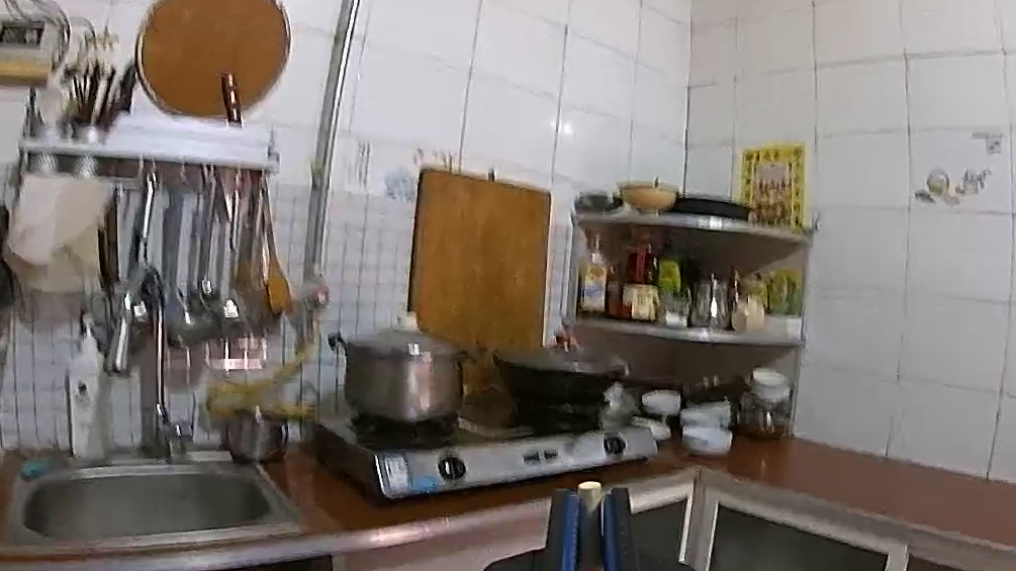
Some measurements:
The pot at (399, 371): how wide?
Looks like 23.1 centimetres.
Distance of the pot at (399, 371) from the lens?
Close to 113.5 centimetres.
